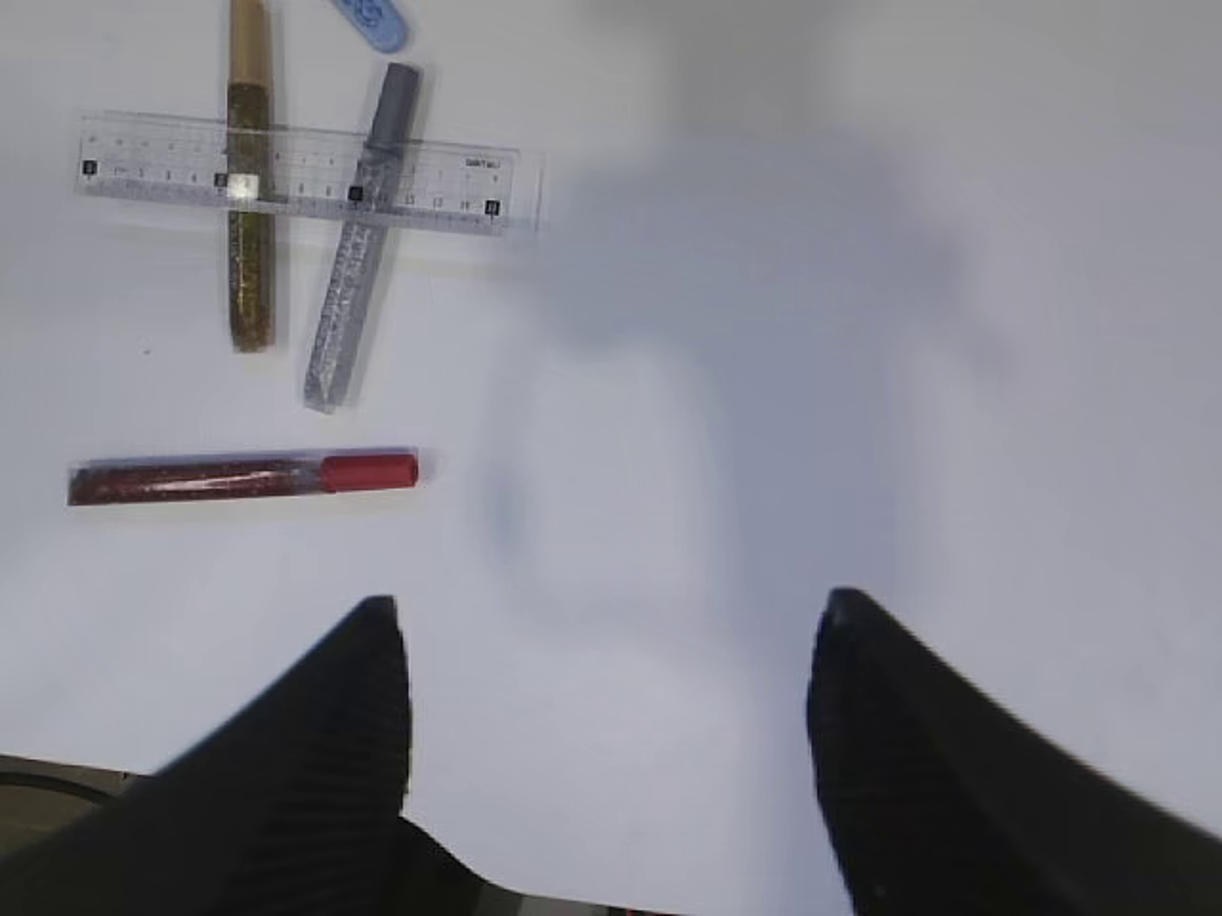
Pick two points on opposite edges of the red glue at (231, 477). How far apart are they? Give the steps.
True size ≈ 13.2 cm
Endpoints: (69, 484), (418, 471)
Apparent size = √((418 − 69)² + (484 − 471)²) = 349 px
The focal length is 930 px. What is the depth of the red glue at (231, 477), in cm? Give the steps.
Distance from the camera = focal length × true size / apparent size = 930 × 13.2 / 349 = 35.2 cm
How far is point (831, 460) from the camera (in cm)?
34.9
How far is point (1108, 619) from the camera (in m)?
0.34
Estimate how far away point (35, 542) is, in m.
0.36
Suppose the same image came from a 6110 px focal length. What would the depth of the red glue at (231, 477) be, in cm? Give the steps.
Distance from the camera = focal length × true size / apparent size = 6110 × 13.2 / 349 = 231.1 cm
